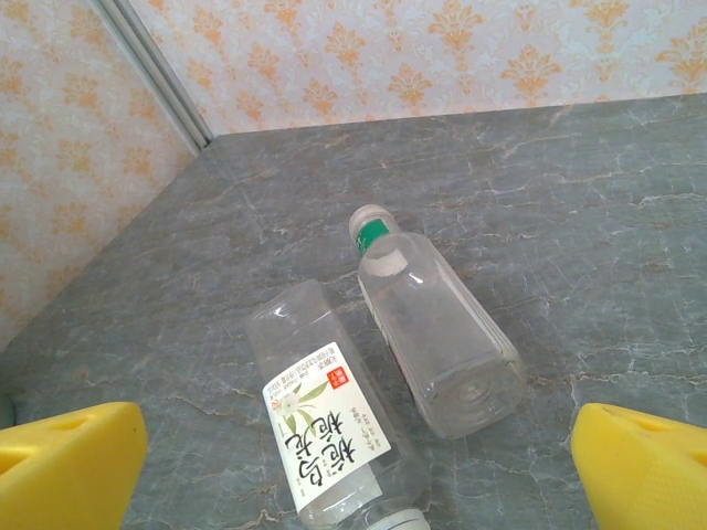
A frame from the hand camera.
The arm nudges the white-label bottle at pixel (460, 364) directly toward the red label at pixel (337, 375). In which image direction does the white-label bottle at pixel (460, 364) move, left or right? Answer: left
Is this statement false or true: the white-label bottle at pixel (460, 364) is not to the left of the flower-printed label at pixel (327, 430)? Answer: true
